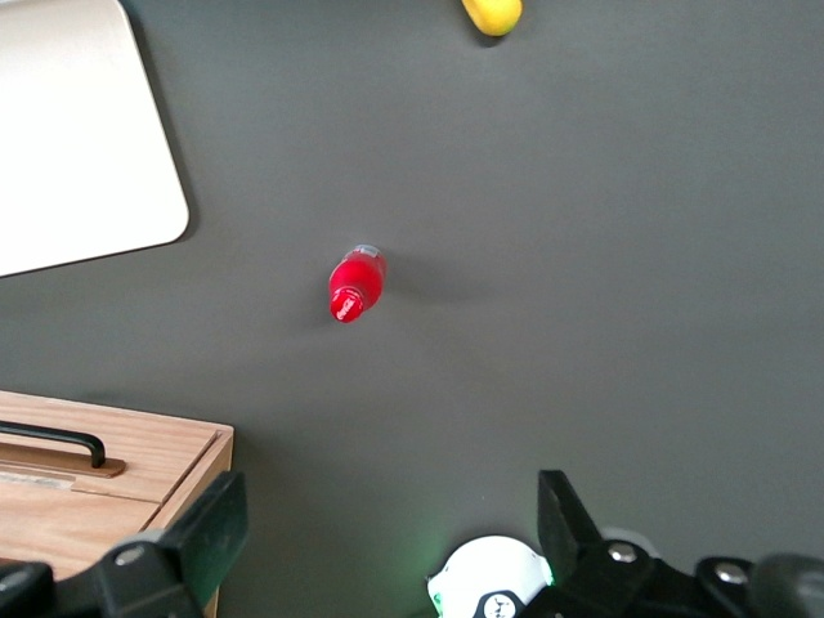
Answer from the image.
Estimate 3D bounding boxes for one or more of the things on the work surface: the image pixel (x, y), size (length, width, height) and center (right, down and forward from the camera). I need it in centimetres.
red bottle: [357, 281]; [5.0, 4.5, 15.1]; [-5.3, -3.4, 51.0] cm

